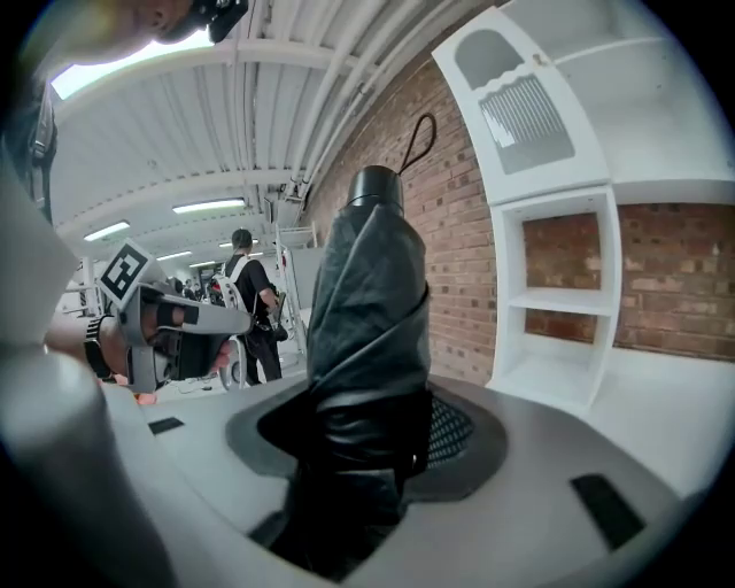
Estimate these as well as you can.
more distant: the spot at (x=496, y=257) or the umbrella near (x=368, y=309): the spot at (x=496, y=257)
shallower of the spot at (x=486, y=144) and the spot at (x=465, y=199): the spot at (x=486, y=144)
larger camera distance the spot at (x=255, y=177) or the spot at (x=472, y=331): the spot at (x=255, y=177)
